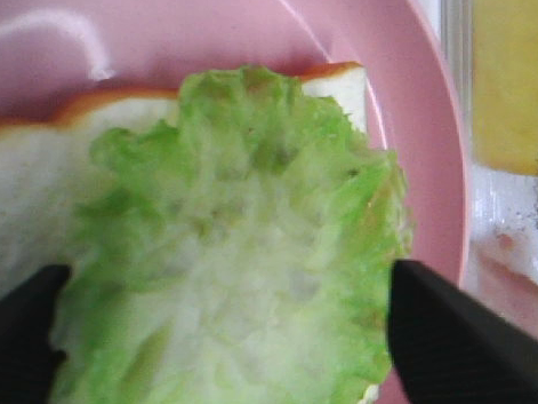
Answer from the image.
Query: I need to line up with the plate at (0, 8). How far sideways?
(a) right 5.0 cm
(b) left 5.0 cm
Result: b
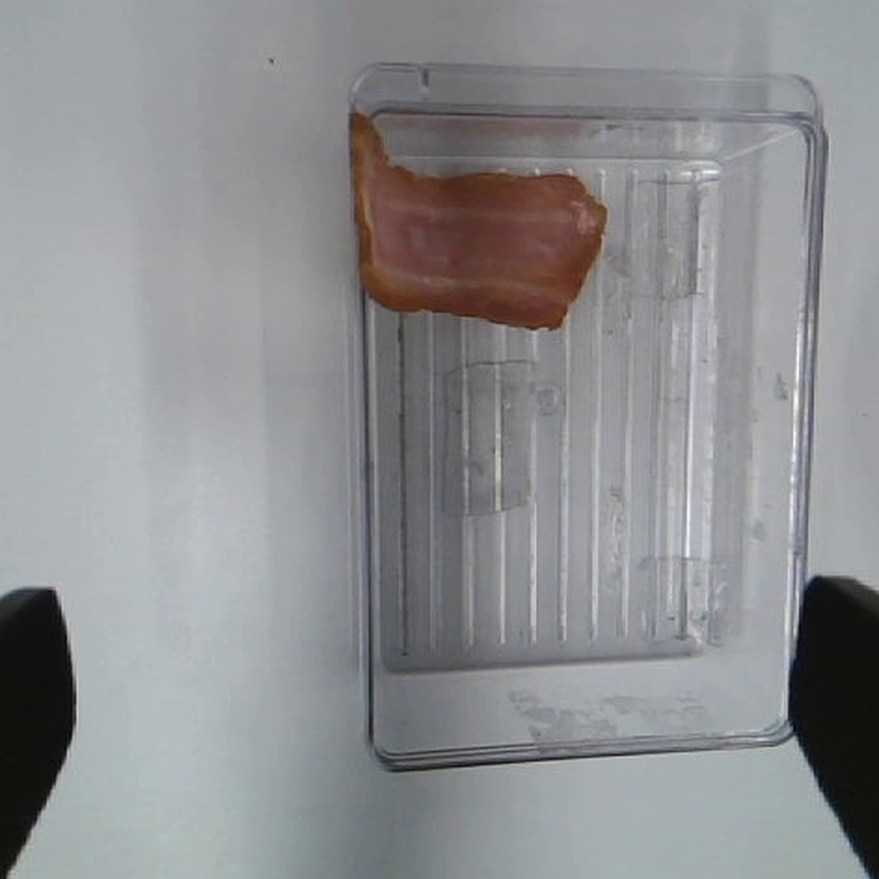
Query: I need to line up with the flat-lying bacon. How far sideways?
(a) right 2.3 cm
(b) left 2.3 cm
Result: a
